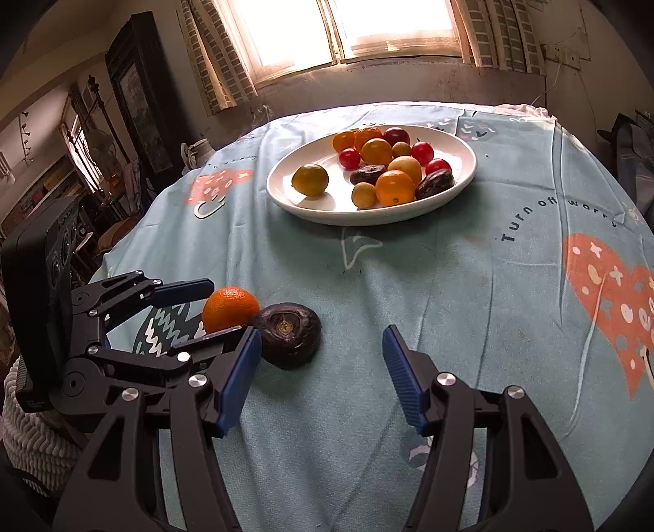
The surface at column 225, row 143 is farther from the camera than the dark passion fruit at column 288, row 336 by 123.0 cm.
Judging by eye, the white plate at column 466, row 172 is 21.4 cm from the camera.
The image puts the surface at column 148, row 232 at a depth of 36.7 cm.
